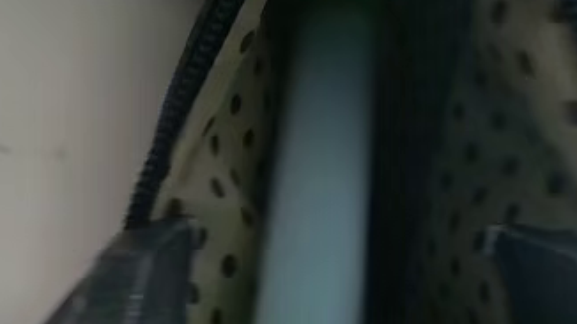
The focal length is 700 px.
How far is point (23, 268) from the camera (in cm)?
10.8
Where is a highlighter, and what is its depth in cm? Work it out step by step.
Position in the image: (328, 128)
Edge pixels: (276, 169), (371, 175)
Size in pixels = sqrt((371 - 276)**2 + (175 - 169)**2) = 95 px
True size ~ 1.8 cm
Distance = focal length * true size / size in pixels = 700 * 1.8 / 95 = 13.3 cm
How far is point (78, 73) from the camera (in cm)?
11.5
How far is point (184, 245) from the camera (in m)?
0.098
